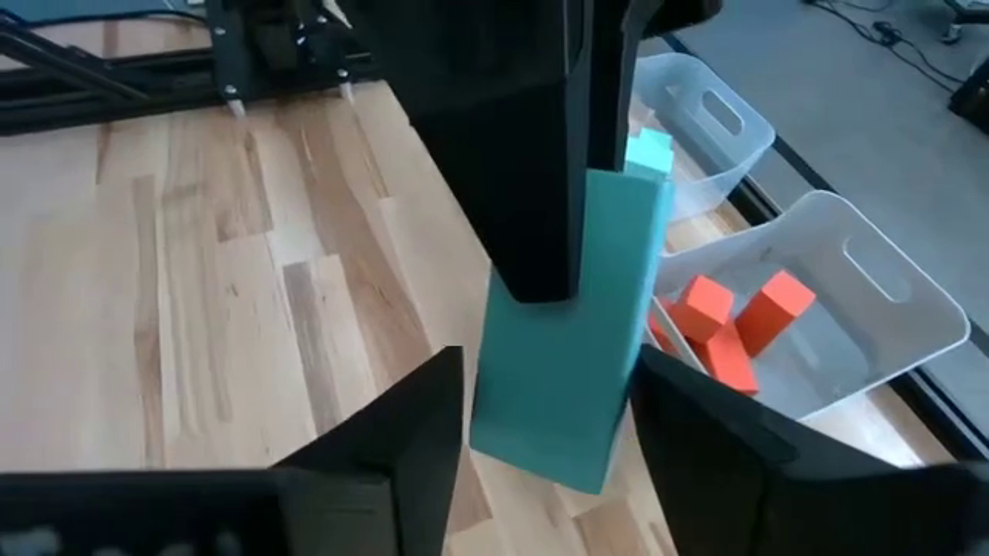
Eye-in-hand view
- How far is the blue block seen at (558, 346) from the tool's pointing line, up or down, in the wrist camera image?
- Up 1.0 centimetres
